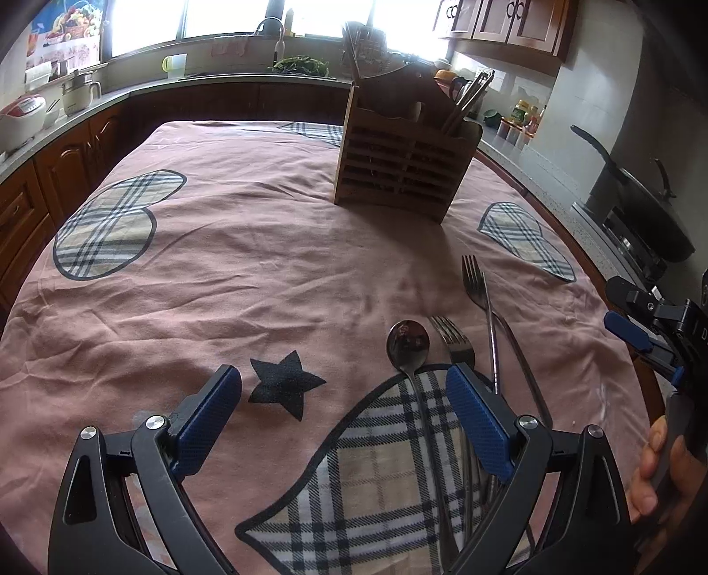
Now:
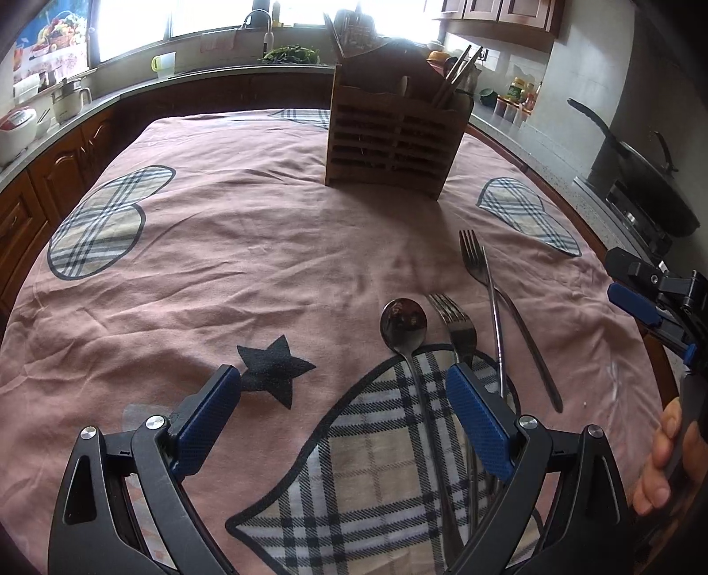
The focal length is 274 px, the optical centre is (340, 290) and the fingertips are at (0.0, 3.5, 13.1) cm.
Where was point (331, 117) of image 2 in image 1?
[344, 136]
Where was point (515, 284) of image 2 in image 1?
[512, 308]
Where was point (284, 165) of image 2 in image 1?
[294, 180]
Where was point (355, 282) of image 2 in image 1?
[362, 302]
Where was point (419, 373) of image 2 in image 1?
[421, 391]
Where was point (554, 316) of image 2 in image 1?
[547, 340]
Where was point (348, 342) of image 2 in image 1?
[356, 359]
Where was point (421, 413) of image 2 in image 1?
[422, 427]
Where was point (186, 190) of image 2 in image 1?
[198, 199]
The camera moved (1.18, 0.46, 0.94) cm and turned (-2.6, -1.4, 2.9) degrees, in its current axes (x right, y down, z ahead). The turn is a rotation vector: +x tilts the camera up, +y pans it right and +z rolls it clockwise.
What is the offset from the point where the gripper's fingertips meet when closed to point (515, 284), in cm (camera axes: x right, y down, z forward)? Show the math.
Match in image 1: (512, 308)
Lens distortion: too large to triangulate
Depth ~ 22.8 cm
Right of the camera ~ 17.1 cm
Down from the camera ~ -0.6 cm
From the fingertips = (right, down, depth) - fingertips = (17.1, -0.6, 22.8) - (0.0, 3.5, 13.1) = (17.1, -4.1, 9.7) cm
If I closed now, would that point be between the fingertips? no
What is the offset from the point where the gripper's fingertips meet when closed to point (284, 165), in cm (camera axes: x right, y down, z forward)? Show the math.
Match in image 1: (294, 180)
Lens distortion: too large to triangulate
Depth ~ 30.4 cm
Right of the camera ~ -6.9 cm
Down from the camera ~ -15.2 cm
From the fingertips = (right, down, depth) - fingertips = (-6.9, -15.2, 30.4) - (0.0, 3.5, 13.1) = (-6.9, -18.7, 17.3) cm
If I closed now, would that point be between the fingertips? no
